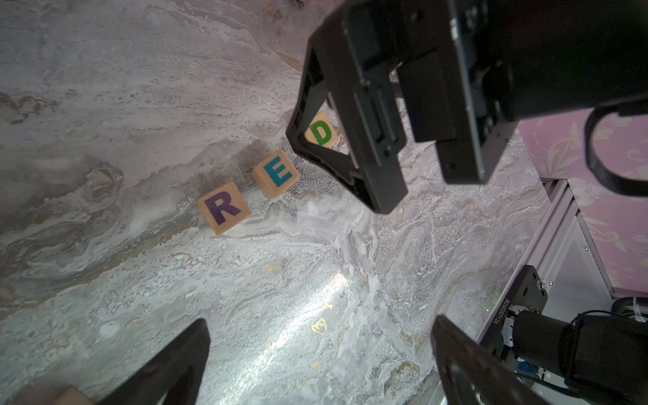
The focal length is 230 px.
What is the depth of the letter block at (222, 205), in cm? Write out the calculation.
Actual size ≈ 2.9 cm
Edges: (213, 190), (234, 225)
Apparent size = sqrt((234 - 213)^2 + (225 - 190)^2) = 41 px
Depth = focal length * actual size / apparent size = 230 * 2.9 / 41 = 16.3 cm
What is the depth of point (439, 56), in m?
0.066
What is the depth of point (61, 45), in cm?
16.3
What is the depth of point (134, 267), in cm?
17.1
